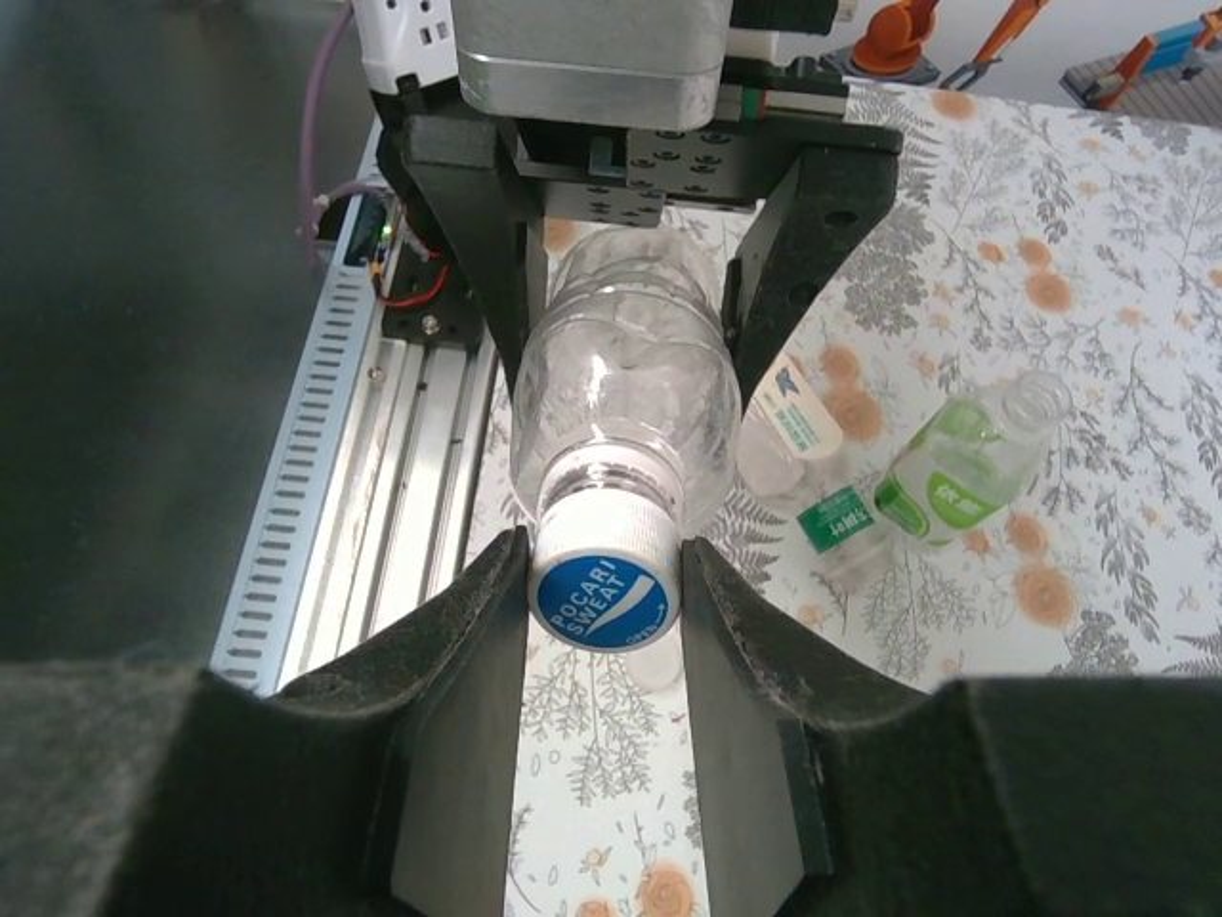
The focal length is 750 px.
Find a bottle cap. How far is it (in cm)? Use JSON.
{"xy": [604, 564], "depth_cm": 13.3}
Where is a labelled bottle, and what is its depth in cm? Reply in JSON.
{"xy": [625, 396], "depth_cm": 16.2}
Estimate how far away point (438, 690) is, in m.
0.074
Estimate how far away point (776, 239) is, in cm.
18.4
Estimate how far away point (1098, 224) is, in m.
0.647
